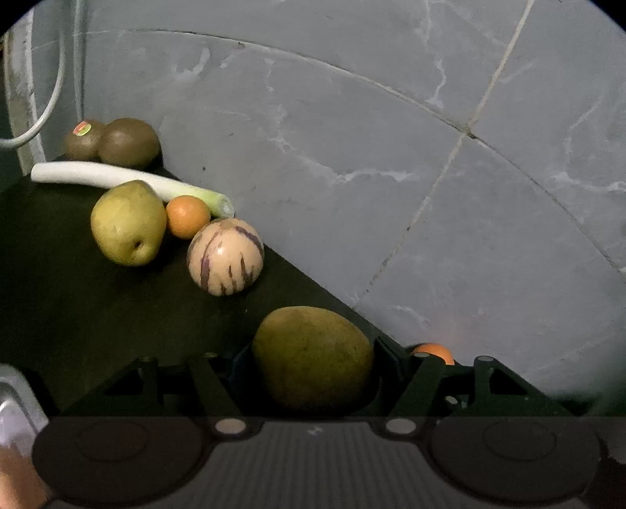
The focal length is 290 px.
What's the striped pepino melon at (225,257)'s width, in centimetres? I'd say 4.9cm.
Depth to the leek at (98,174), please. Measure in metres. It's about 0.196m away.
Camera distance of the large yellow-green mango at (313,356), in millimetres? Its depth is about 119mm.
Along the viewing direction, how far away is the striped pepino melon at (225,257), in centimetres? It's 15.8cm away.
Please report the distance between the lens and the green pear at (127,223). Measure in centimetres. It's about 14.4cm away.
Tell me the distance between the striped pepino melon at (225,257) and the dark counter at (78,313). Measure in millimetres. I get 114mm.
